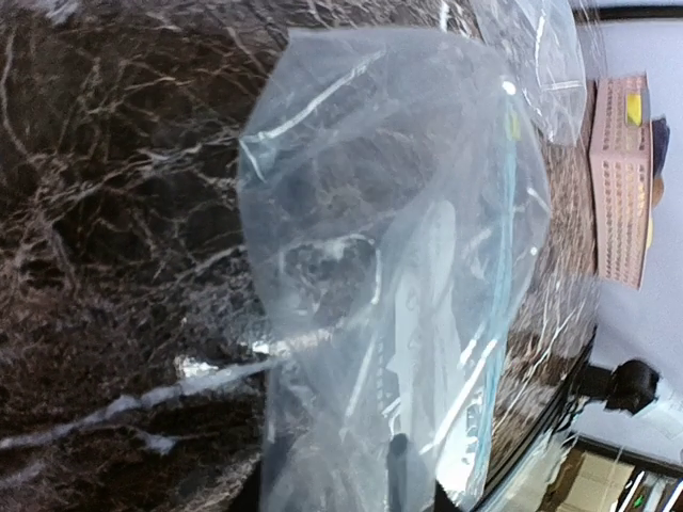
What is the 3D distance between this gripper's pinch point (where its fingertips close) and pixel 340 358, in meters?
0.03

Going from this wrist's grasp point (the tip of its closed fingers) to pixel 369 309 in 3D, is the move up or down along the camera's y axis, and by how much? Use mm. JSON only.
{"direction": "up", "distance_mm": 37}

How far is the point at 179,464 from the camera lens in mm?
80

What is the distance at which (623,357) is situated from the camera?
2.034 feet

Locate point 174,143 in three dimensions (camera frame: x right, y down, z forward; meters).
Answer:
(-0.034, -0.024, 0.070)

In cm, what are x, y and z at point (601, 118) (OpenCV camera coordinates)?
(35.0, -18.0, 36.3)

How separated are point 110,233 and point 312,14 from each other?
77 millimetres

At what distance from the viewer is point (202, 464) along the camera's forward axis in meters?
0.09

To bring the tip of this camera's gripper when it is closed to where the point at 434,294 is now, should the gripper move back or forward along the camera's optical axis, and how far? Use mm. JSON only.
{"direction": "forward", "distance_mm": 53}

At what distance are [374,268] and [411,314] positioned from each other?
3.1cm

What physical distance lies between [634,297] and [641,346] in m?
0.11

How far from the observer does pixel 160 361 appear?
0.246 ft

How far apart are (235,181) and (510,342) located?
216mm

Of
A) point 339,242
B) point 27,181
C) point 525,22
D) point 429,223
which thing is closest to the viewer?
point 27,181

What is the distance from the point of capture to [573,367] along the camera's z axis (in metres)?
0.49

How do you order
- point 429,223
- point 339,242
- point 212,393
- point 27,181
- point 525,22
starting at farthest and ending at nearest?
1. point 525,22
2. point 429,223
3. point 339,242
4. point 212,393
5. point 27,181

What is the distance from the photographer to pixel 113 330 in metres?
0.07

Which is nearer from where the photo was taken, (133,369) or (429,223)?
(133,369)

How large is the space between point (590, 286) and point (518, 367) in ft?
1.15

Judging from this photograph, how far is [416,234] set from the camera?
0.13 m

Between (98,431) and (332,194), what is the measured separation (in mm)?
86

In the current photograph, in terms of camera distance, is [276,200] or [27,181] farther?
[276,200]

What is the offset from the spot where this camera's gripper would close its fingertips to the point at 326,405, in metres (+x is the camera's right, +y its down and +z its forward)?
(-0.004, -0.007, 0.018)

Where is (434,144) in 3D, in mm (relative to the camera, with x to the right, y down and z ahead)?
(39, -42, 130)

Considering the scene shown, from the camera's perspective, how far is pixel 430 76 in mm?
122

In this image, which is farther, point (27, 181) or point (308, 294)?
point (308, 294)

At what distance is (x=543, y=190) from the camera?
23.1 centimetres
